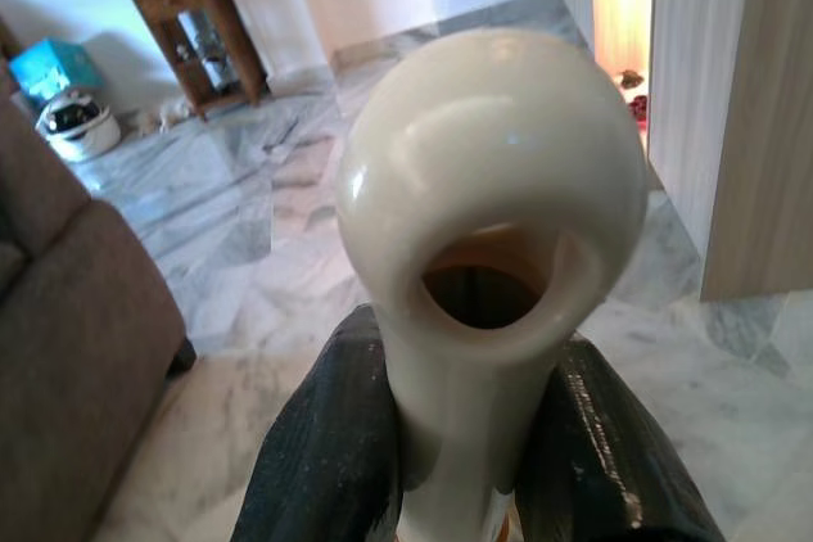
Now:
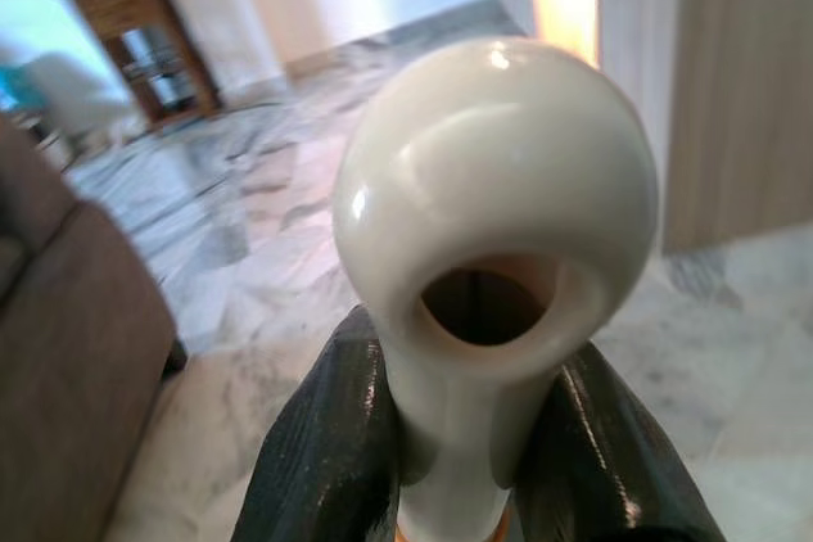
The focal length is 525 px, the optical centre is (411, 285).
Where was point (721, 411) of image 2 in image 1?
[747, 495]
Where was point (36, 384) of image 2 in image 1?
[23, 390]
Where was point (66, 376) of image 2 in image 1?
[56, 382]
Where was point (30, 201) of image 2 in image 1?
[34, 200]
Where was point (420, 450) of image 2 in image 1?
on the gripper
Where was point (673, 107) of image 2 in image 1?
[726, 144]
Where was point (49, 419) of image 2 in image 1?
[34, 426]
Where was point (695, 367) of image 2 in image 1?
[722, 439]
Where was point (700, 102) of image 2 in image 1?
[759, 140]
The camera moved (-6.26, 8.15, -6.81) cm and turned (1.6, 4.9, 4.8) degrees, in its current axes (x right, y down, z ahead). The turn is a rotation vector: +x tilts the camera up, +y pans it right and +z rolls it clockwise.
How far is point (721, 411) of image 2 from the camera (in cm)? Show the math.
Same point in image 1: (747, 495)
Lens distortion: small
With the camera's turn undone = (747, 495) rotated by (-1.6, -4.9, -4.8) degrees = (706, 475)
Disparity in y = 475 - 411 = 64 px
Pixels from centre = 475 - 285 = 190 px
Depth = (focal length * move down - pixels from centre * move ahead) / disparity = (525 * 8.15 - 190 * (-6.81)) / 64 = (4278.75 - (-1293.9)) / 64 = 5572.65 / 64 = 87.1 cm
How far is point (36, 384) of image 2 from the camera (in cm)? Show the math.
Same point in image 1: (23, 390)
Lens distortion: small
With the camera's turn undone = (23, 390) rotated by (-1.6, -4.9, -4.8) degrees = (-43, 450)
Disparity in x = -43 - 36 = -79 px
Pixels from centre = -43 - 411 = -454 px
Depth = (focal length * move right - pixels from centre * move ahead) / disparity = (525 * (-6.26) - (-454) * (-6.81)) / (-79) = (-3286.5 - 3091.74) / (-79) = -6378.24 / (-79) = 80.7 cm
